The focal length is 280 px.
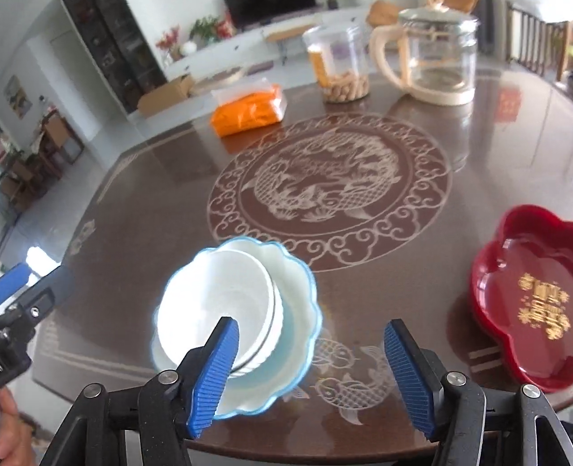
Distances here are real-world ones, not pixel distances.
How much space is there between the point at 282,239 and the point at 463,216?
22.4 cm

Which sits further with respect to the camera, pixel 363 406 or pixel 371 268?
pixel 371 268

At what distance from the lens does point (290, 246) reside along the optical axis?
33.2cm

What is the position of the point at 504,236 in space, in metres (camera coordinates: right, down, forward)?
(0.204, 0.000, 0.203)

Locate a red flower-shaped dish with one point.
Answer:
(545, 295)

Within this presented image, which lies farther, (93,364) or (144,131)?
(144,131)

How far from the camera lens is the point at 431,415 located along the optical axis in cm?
5.8

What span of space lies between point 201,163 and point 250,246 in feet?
1.04

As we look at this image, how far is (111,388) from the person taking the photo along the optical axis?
0.28 meters

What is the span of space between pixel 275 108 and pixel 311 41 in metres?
0.16

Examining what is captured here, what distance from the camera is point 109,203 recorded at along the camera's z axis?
0.59 metres

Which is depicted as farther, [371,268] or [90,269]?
[90,269]

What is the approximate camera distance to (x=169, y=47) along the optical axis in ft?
7.87

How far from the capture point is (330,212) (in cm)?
34.5

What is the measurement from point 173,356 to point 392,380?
0.19 m

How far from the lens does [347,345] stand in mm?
241

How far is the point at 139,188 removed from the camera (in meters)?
0.56

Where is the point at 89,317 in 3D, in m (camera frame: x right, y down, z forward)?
(-0.345, 0.137, 0.375)
